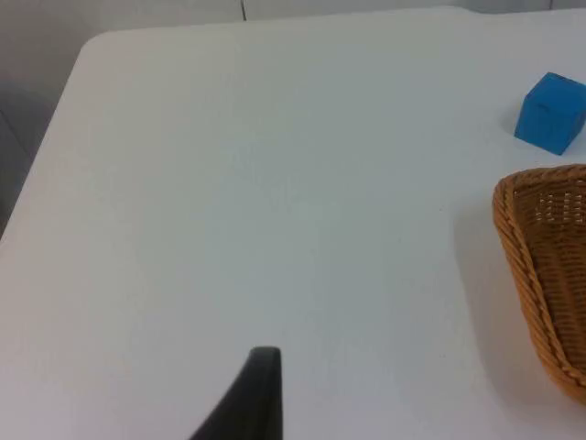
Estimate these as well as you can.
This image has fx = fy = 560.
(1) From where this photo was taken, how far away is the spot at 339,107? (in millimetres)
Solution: Around 616 millimetres.
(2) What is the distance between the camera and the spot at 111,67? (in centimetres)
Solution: Around 70.3 centimetres.
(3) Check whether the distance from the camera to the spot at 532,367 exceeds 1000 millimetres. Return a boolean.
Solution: False
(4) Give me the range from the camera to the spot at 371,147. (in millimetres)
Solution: Around 572 millimetres.
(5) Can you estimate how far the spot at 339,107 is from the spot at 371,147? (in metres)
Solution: Around 0.073 metres.
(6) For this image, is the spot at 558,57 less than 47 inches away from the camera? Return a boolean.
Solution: True
